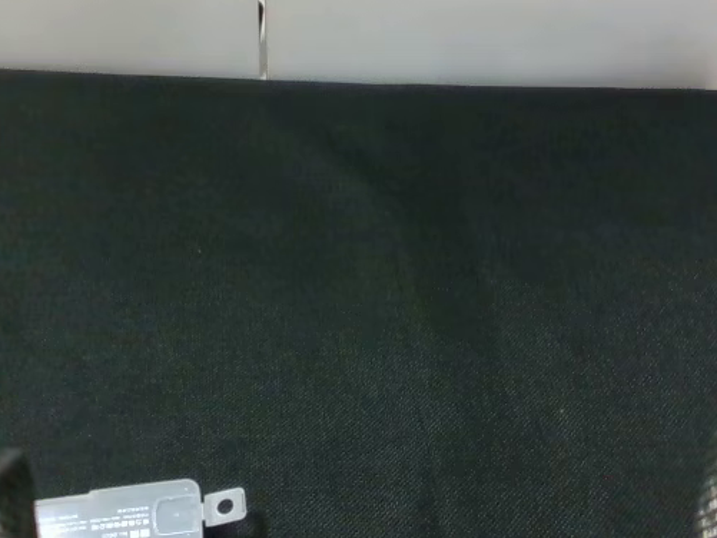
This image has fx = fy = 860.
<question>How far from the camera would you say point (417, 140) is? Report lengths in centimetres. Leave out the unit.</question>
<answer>61.4</answer>
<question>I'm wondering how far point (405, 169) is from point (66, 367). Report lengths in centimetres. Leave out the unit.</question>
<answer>26.1</answer>
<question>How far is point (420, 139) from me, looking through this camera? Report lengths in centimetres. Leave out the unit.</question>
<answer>61.6</answer>
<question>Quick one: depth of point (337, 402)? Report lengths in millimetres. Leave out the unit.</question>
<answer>451</answer>
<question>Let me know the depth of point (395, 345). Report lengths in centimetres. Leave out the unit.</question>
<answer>48.1</answer>
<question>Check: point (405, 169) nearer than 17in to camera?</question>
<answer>no</answer>
